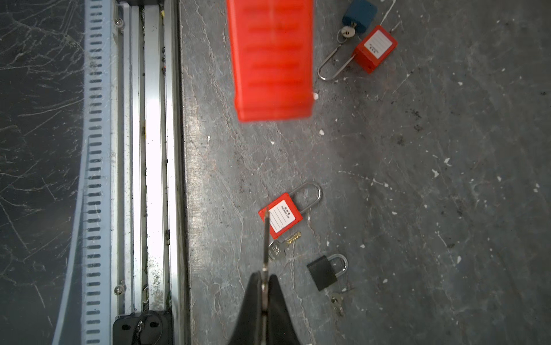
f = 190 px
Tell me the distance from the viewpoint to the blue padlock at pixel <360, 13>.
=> 279 millimeters
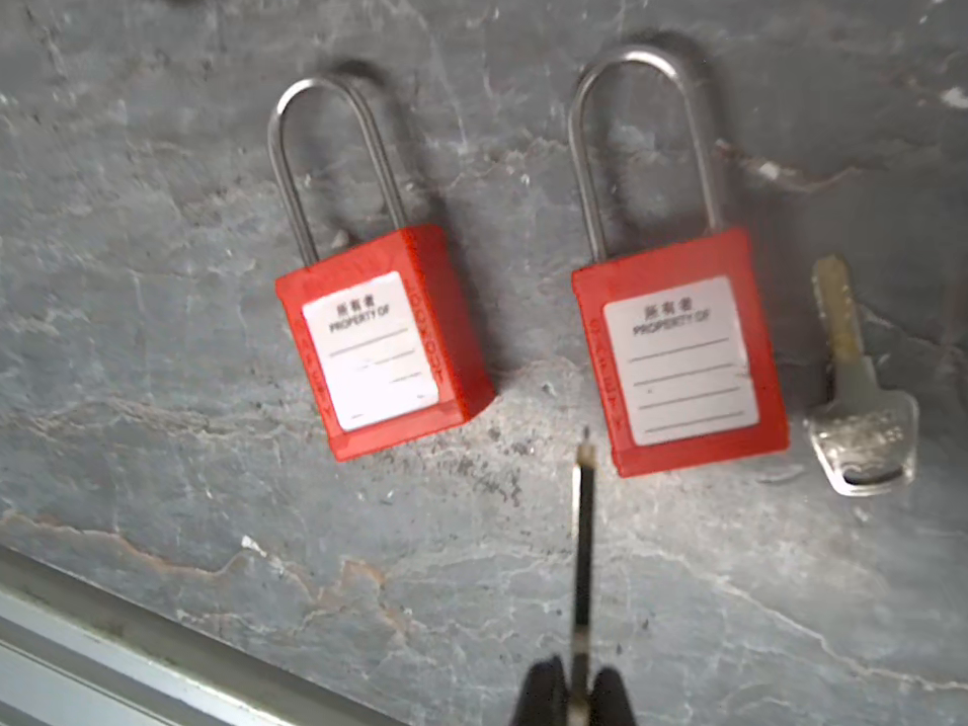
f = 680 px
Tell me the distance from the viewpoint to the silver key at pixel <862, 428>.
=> 157 millimeters
